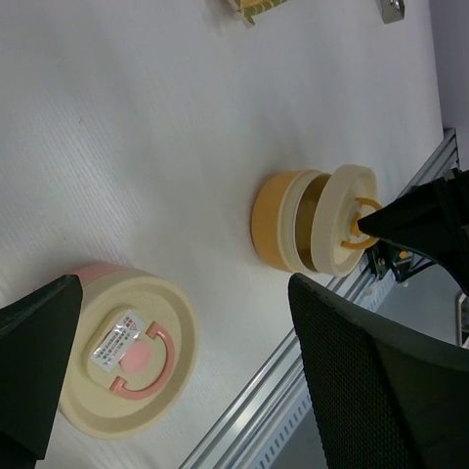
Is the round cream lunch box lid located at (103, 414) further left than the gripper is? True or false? true
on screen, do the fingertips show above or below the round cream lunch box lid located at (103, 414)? above
